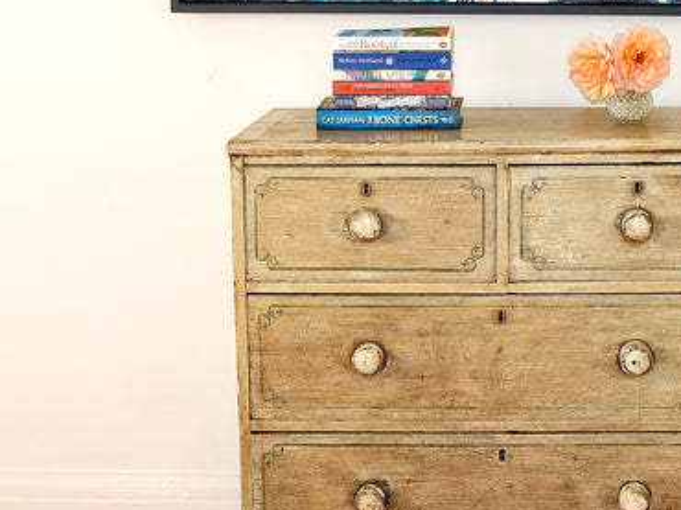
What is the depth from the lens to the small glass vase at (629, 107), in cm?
298.6
